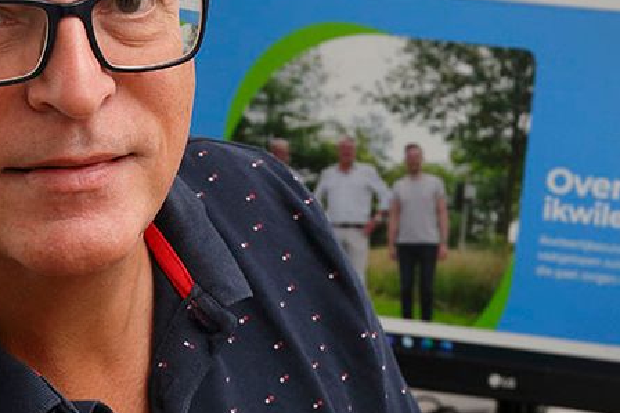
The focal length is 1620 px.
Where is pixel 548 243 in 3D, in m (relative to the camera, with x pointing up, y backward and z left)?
(-0.03, -1.46, -0.21)

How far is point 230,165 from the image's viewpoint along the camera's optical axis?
1.19m

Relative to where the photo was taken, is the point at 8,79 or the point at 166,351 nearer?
the point at 8,79

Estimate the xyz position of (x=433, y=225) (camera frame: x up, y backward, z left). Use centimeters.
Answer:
(-2, -148, -11)

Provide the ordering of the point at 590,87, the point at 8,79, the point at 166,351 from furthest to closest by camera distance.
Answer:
the point at 590,87, the point at 166,351, the point at 8,79

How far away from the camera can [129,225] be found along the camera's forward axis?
2.96ft

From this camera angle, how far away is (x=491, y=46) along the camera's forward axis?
1455mm

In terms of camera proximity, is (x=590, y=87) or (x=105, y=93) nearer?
(x=105, y=93)

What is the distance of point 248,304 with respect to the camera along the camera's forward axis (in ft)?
3.63

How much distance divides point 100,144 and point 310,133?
25.0 inches

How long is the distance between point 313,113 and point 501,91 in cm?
17

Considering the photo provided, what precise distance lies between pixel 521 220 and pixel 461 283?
8 centimetres

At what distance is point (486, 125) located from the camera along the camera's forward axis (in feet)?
4.80

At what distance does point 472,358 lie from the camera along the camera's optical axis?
1491mm

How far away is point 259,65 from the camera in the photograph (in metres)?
1.50

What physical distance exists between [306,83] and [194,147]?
31cm

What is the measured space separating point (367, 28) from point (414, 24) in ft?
0.14

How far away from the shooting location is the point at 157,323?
1.05 metres

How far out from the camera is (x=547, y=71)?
57.0 inches

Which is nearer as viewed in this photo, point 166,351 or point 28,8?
point 28,8

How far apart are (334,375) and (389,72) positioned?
42 cm

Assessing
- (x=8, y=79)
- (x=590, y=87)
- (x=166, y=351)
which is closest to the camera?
(x=8, y=79)

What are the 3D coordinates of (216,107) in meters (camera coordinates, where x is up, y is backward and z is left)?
(0.09, -1.52, 0.09)
